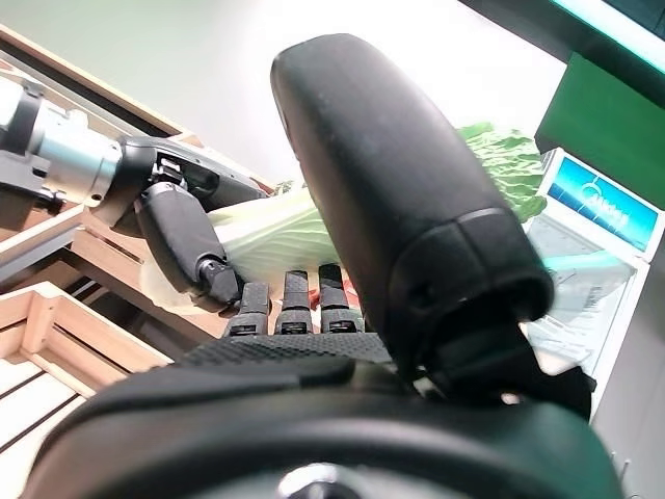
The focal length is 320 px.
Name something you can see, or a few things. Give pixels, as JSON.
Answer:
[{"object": "cabbage", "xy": [270, 225]}]

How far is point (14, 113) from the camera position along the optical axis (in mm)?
167

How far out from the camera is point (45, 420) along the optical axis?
19.13 inches
